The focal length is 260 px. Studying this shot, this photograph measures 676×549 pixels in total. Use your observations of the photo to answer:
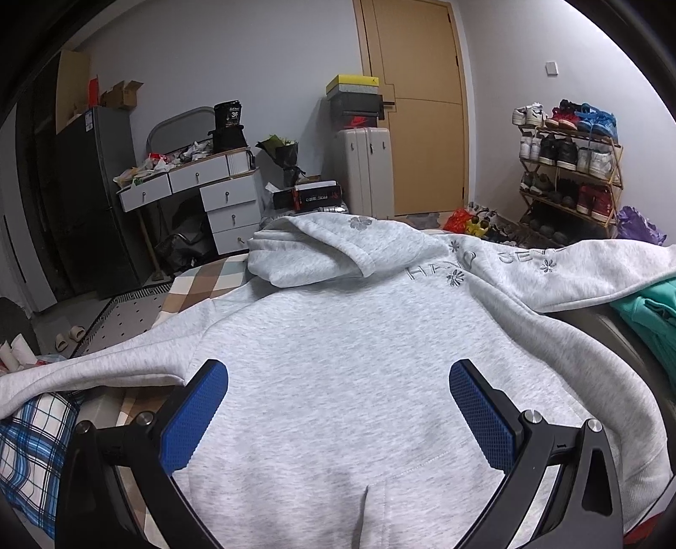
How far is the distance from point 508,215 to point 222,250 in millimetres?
2053

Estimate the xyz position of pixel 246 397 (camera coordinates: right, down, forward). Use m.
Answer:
(-0.090, 0.120, 0.228)

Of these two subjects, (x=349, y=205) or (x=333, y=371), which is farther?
(x=349, y=205)

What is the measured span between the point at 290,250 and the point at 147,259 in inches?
68.67

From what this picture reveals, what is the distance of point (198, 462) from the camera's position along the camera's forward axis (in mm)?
155

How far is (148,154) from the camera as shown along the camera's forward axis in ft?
4.653

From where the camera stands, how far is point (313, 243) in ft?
1.356

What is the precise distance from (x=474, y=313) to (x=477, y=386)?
0.254m

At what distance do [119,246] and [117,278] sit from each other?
274mm

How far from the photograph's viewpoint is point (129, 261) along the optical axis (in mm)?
1384

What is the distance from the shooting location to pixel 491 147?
66.78 inches

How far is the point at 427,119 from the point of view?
5.780ft

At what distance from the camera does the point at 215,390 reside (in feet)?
0.308

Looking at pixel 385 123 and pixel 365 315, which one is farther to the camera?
pixel 385 123

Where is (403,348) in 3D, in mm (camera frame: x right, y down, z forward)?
(70, 79, 270)

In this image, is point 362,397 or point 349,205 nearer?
point 362,397

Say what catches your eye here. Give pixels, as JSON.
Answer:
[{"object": "teal garment", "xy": [648, 317]}]

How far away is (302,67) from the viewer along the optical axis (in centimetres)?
143.6
